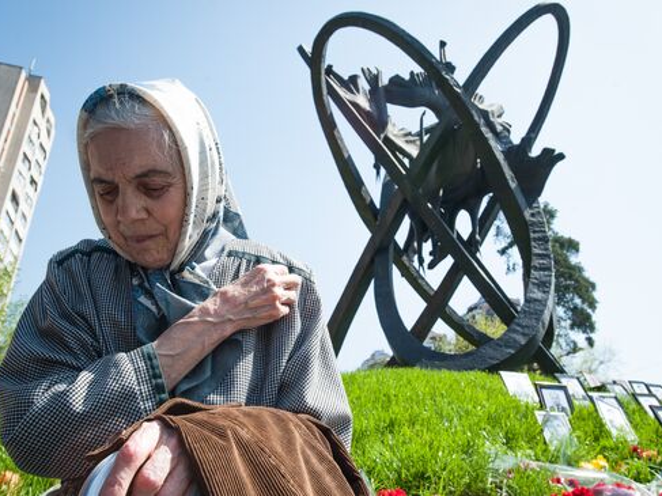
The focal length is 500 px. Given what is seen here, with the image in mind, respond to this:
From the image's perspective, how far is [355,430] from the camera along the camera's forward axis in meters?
3.32

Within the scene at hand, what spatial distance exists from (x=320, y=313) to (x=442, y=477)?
4.89 feet

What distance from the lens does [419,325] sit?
8.74 meters

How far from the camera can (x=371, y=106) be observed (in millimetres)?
10526

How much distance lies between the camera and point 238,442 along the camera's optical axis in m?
0.86

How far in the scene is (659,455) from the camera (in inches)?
124

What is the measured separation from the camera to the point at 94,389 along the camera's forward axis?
100 centimetres

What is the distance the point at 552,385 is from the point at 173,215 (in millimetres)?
3792

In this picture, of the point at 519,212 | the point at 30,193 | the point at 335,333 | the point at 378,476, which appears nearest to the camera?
the point at 378,476

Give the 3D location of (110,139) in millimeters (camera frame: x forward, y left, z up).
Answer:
(1267, 562, 278)

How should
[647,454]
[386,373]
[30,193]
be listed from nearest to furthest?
[647,454], [386,373], [30,193]

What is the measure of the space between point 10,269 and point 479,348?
776 inches

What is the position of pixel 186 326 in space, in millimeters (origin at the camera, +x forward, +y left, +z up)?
(1122, 324, -178)

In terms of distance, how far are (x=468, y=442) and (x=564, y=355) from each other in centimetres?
2647

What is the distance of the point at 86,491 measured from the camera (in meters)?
0.79

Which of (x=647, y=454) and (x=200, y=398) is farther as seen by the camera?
(x=647, y=454)

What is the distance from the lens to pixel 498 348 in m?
6.87

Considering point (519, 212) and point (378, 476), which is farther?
point (519, 212)

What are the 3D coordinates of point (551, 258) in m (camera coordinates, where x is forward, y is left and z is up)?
(7.42, -3.21, -0.16)

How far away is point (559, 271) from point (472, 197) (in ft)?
77.4

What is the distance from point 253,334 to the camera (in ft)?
4.05

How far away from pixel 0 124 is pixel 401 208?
39544mm

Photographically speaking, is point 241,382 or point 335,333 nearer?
point 241,382
